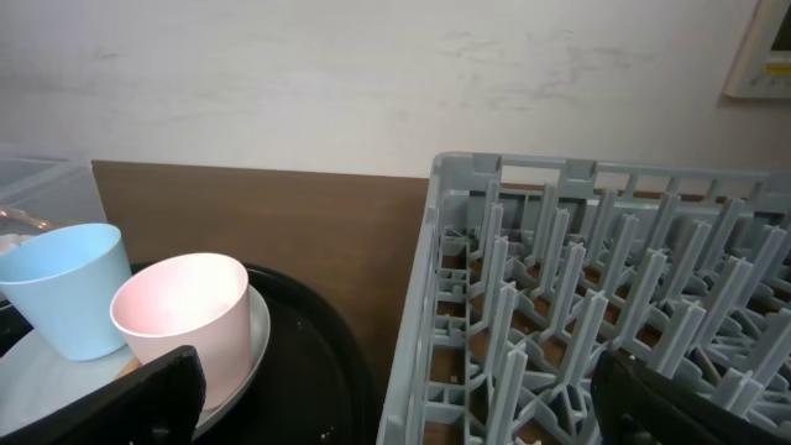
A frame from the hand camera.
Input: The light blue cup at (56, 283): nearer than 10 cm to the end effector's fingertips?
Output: No.
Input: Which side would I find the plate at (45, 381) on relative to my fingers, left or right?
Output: Left.
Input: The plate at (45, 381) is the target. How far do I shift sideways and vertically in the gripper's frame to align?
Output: 25.1 cm to the left, 15.2 cm down.
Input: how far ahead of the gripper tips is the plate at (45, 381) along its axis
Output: 13.9 cm.
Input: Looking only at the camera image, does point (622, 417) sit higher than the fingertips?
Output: No.
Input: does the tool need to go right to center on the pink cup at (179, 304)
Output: No.
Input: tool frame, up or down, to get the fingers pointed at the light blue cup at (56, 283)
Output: Down.
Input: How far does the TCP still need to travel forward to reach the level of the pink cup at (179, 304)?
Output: 15.4 cm.
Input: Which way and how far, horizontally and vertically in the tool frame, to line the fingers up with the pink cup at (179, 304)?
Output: 14.8 cm to the left, 9.5 cm down.
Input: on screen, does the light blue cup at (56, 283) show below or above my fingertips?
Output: Above.
